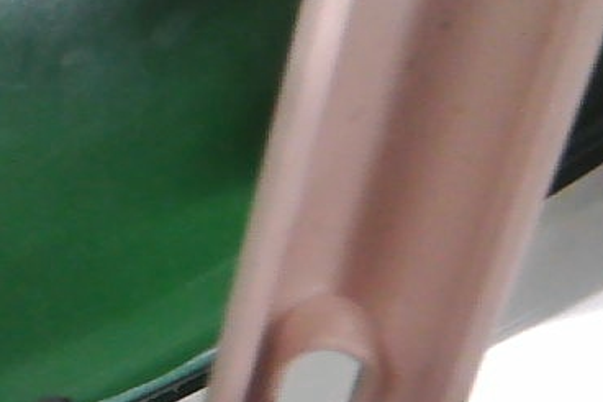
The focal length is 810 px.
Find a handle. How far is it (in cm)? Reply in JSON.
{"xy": [451, 23], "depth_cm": 10.7}
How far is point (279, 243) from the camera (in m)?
0.111
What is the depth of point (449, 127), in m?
0.105
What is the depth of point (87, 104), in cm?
17.6
